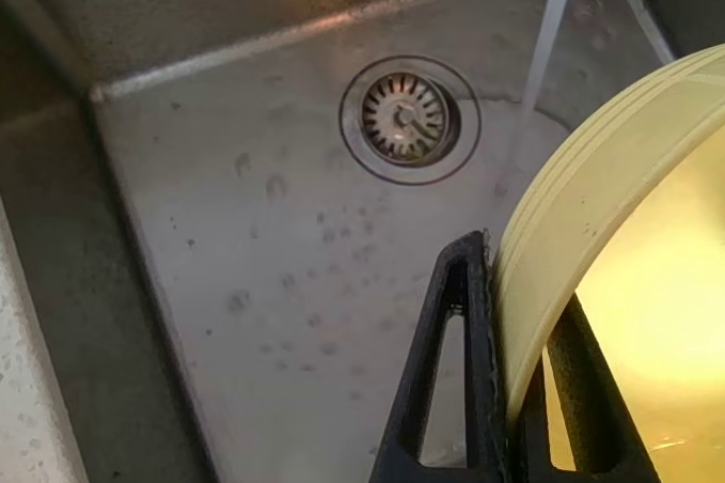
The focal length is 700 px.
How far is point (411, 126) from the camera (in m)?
0.574
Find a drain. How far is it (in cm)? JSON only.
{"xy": [407, 108], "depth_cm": 57.8}
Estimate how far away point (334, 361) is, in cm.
51.9
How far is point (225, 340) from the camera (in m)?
0.517
